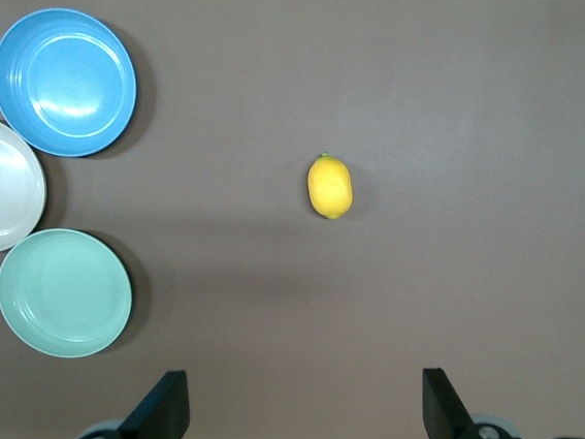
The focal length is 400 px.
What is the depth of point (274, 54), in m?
0.569
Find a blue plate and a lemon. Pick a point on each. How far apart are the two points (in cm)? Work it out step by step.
Blue plate: at (67, 74), depth ≈ 56.7 cm
Lemon: at (328, 178), depth ≈ 54.2 cm
Offset across the image ≈ 40.5 cm
Depth offset = 56.7 - 54.2 = 2.5 cm
Distance = √(offset across the image² + depth offset²) = √(40.5² + 2.5²) = 40.6 cm
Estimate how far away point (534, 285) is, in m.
0.613
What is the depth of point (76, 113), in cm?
57.4
